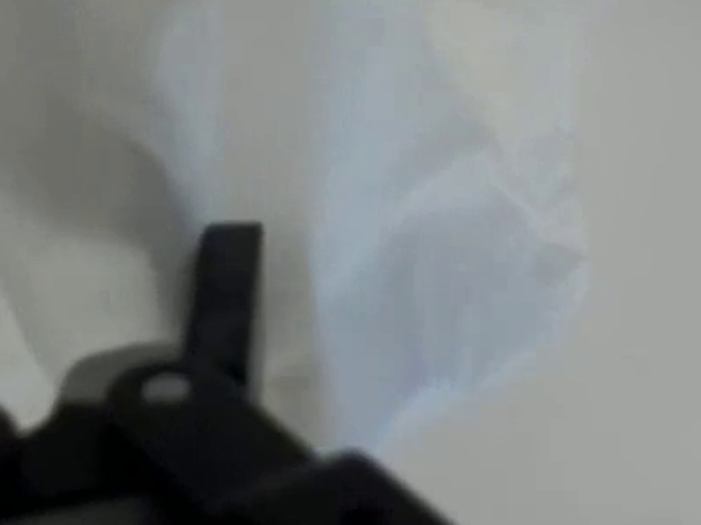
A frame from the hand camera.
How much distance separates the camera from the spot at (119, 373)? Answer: 12.1 cm
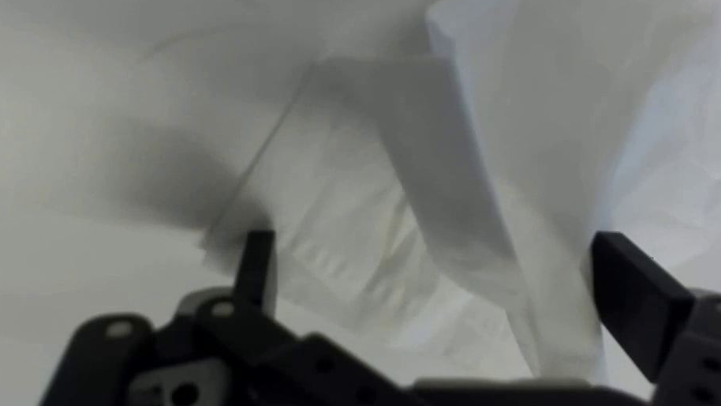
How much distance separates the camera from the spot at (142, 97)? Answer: 12.8 cm
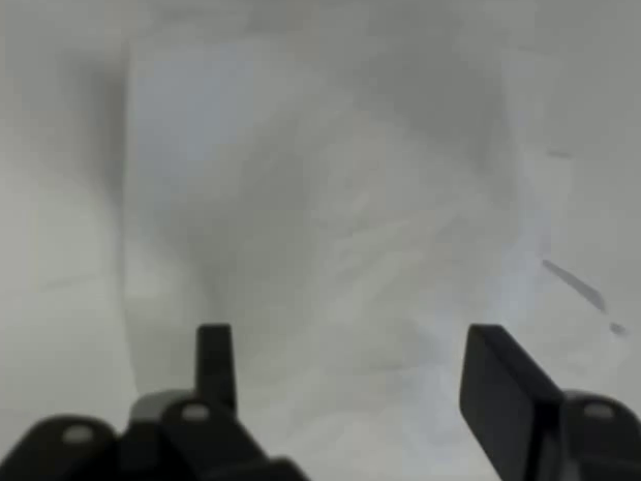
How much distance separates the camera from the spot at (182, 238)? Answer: 18.0 cm
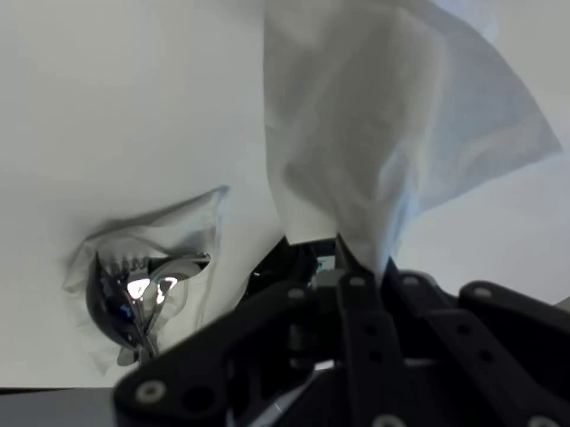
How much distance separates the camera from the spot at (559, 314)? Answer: 11.2 cm
